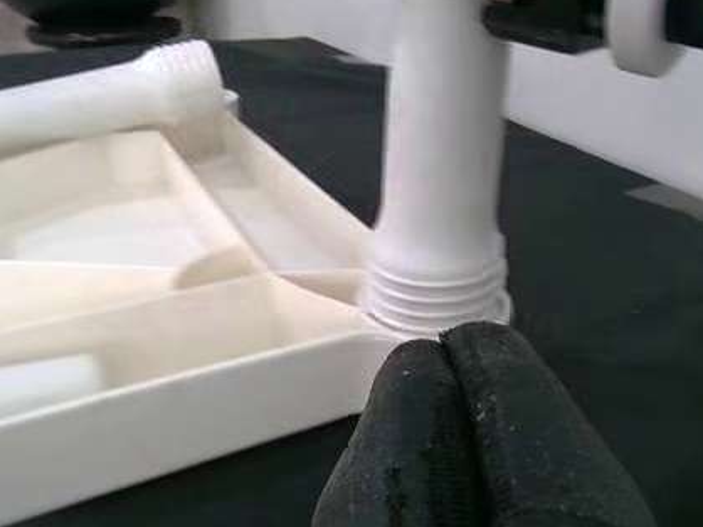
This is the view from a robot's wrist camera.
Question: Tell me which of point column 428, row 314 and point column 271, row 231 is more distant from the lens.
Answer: Point column 271, row 231 is further.

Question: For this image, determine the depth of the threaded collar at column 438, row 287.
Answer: Its depth is about 0.223 m.

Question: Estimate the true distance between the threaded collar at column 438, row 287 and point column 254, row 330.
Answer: My estimate is 0.073 m.

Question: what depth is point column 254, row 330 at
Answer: Roughly 0.254 m from the viewpoint.

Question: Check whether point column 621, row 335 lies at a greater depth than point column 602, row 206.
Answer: nope

